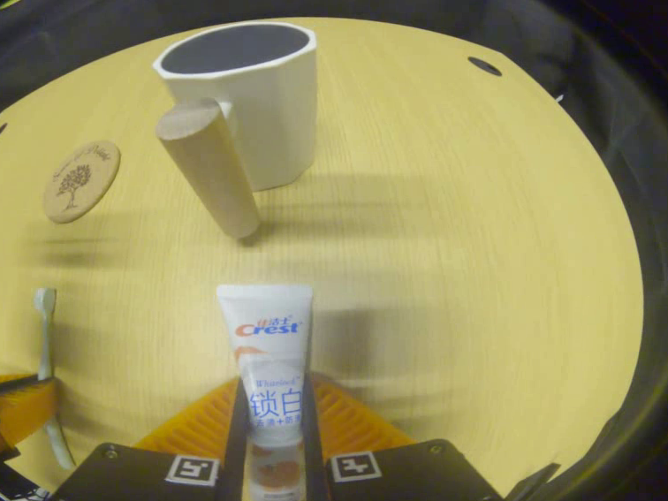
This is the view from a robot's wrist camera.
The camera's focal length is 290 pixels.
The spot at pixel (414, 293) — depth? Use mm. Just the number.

160

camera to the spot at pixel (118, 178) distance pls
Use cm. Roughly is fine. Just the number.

17

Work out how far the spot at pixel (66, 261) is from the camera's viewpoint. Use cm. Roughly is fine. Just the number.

14

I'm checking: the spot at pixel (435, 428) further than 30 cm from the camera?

no

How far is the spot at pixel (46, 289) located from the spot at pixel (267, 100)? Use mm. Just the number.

213

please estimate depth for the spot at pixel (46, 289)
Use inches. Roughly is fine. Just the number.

5

